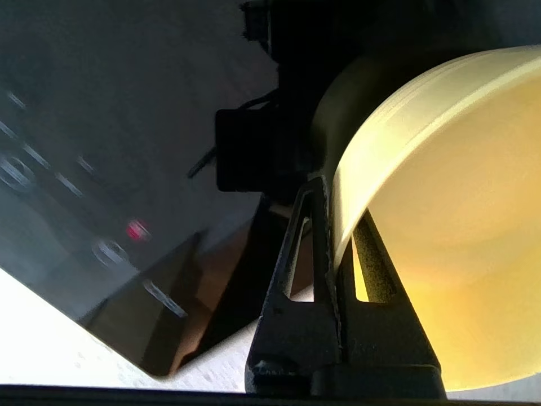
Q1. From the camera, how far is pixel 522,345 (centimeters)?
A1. Measured from the camera, pixel 522,345 is 14.4 centimeters away.

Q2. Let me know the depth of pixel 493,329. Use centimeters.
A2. The depth of pixel 493,329 is 15.3 centimeters.

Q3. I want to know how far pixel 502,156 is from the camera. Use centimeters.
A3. The distance from the camera to pixel 502,156 is 15.1 centimeters.

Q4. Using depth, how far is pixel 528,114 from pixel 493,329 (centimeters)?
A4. The distance separating pixel 528,114 and pixel 493,329 is roughly 9.1 centimeters.

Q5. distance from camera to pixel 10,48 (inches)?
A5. Pixel 10,48 is at a depth of 5.4 inches.

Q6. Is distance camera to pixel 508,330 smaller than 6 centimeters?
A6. nope

